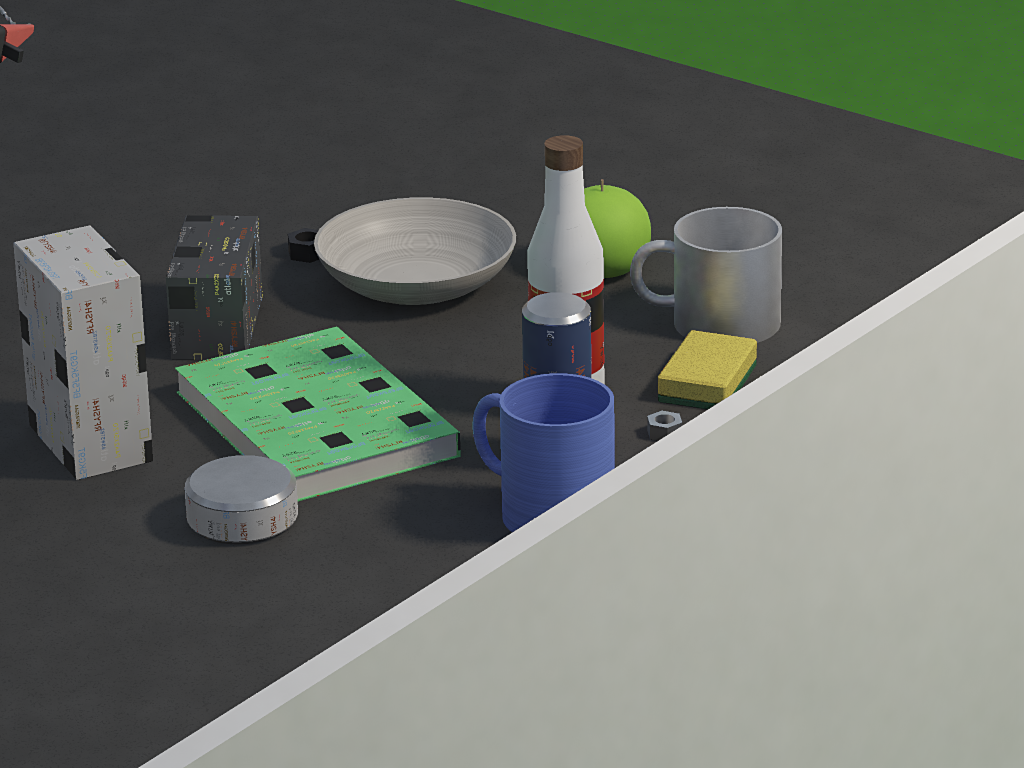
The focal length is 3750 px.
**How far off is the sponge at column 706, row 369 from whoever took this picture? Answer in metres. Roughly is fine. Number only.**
3.0

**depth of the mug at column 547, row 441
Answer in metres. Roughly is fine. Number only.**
2.8

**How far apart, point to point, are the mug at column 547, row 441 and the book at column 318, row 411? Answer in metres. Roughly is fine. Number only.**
0.3

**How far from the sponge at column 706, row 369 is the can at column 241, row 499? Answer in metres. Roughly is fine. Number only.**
0.4

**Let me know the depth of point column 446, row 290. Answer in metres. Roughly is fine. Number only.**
3.1

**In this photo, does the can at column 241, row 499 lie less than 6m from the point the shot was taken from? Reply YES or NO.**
YES

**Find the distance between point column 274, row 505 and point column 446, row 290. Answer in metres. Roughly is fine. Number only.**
0.4

